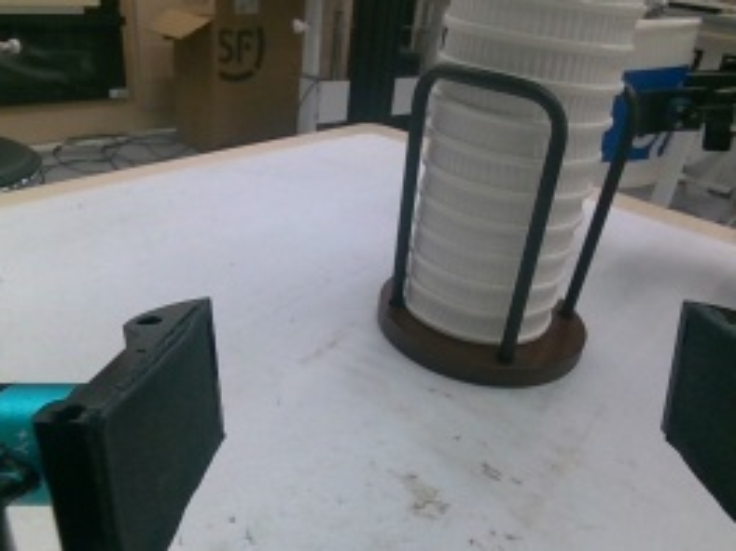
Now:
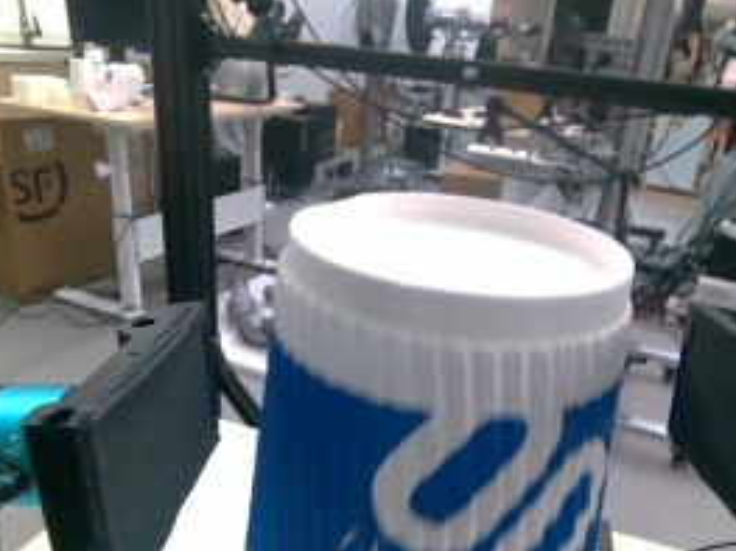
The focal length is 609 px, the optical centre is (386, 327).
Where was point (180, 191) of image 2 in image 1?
[373, 13]
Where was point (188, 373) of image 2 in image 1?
on the gripper
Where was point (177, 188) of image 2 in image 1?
[371, 10]
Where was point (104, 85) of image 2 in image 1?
out of view
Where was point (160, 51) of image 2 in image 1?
out of view
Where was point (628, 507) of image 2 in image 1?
out of view
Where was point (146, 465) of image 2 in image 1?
on the gripper
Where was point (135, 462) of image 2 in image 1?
on the gripper
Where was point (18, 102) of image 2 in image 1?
out of view
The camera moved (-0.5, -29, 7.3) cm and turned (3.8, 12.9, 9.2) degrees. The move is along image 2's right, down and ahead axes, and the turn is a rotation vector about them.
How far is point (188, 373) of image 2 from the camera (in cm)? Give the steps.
Same point in image 1: it moves with the camera, so can't triangulate
Depth by eye ≈ 9.1 cm
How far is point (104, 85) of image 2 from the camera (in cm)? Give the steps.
Same point in image 1: out of view, so can't triangulate
Depth by eye ≈ 186.6 cm
